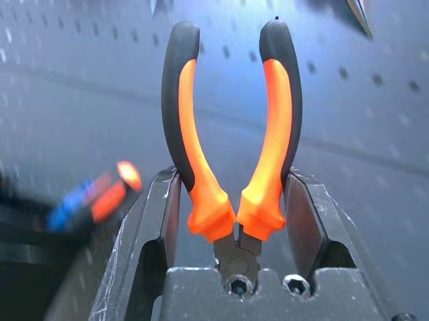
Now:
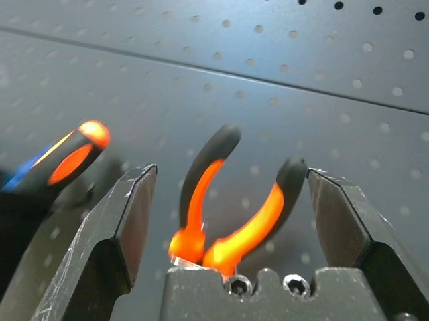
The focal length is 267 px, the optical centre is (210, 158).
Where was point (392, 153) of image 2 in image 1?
[391, 205]
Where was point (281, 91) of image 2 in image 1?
hidden
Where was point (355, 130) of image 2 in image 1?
[357, 182]
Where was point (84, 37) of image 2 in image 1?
[117, 85]
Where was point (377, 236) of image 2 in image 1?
on the gripper
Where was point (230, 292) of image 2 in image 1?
on the gripper
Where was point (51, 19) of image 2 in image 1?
[91, 69]
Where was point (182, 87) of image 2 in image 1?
[202, 135]
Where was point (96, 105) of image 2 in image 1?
[126, 146]
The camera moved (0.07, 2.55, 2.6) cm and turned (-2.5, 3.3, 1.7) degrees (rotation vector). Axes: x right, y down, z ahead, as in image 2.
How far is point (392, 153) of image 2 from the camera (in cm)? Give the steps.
Same point in image 1: (391, 205)
Lens distortion: small
Without the rotation = (391, 205) rotated by (2.5, -3.3, -1.7) degrees = (369, 187)
Disparity in y = 187 - 153 = 34 px
Pixels from centre = 187 - 158 = 29 px
Depth = (focal length * move down - pixels from centre * move ahead) / disparity = (267 * 2.55 - 29 * 2.6) / 34 = (680.85 - 75.4) / 34 = 605.45 / 34 = 17.8 cm
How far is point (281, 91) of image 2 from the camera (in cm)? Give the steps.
Same point in image 1: hidden, so can't triangulate
Estimated depth ≈ 19.6 cm
